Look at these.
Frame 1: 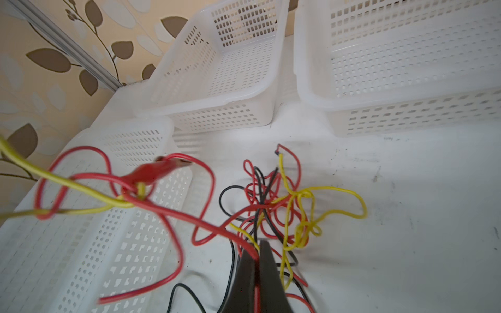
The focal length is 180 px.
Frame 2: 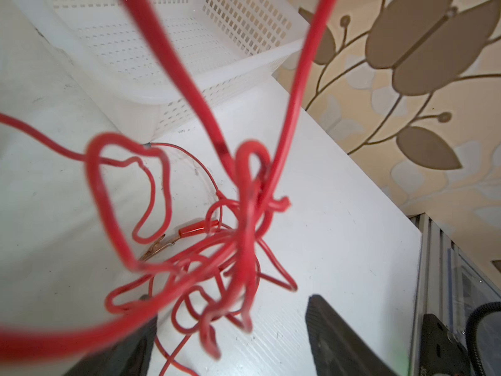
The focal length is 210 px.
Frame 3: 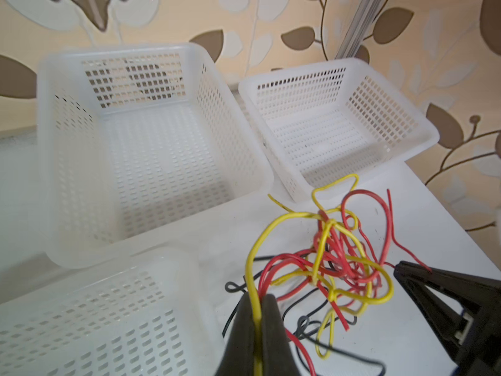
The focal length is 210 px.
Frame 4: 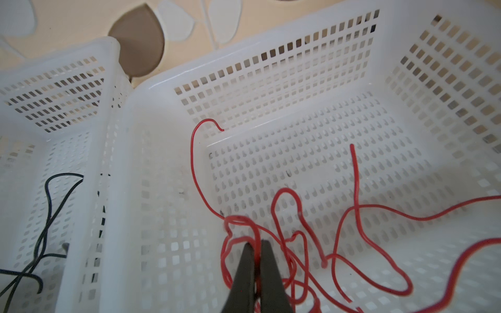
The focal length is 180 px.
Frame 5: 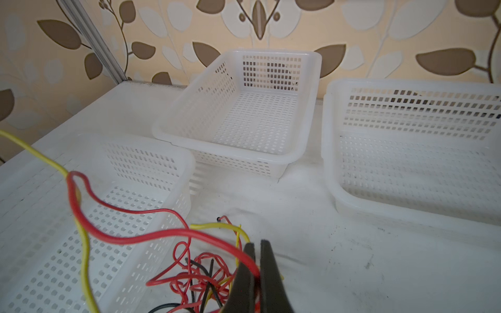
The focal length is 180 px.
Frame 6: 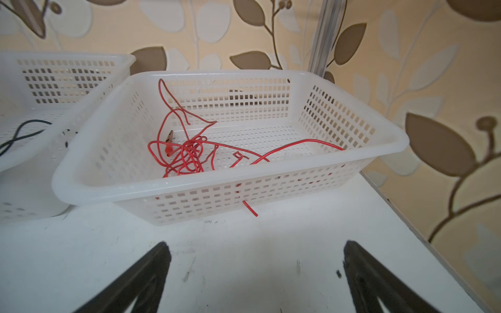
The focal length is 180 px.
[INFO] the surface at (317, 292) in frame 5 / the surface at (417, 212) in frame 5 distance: 5.8 inches
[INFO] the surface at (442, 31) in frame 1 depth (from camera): 10.9 inches
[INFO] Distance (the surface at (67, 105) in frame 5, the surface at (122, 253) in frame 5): 23.7 inches
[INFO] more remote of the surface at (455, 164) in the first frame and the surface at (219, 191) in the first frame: The surface at (219, 191) in the first frame
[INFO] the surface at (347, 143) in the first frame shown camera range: 9.8 inches
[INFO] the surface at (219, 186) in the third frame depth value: 15.2 inches
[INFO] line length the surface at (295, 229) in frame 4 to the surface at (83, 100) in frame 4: 15.1 inches
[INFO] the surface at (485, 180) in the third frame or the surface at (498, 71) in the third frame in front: The surface at (498, 71) in the third frame
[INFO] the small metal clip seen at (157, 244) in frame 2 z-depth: 7.5 inches
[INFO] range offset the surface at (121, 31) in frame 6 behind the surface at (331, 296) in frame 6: 7.4 inches
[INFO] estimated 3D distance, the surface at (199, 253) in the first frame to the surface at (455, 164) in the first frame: 12.8 inches
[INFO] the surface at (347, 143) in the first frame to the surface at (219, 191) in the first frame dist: 8.0 inches
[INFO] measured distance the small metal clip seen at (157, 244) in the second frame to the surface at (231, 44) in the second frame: 14.5 inches
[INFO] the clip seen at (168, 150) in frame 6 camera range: 11.9 inches
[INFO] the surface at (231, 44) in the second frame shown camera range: 15.5 inches
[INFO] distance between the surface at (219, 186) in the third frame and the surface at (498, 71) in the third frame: 22.0 inches
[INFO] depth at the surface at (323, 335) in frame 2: 3.2 inches
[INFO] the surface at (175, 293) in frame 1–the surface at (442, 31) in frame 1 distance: 21.2 inches
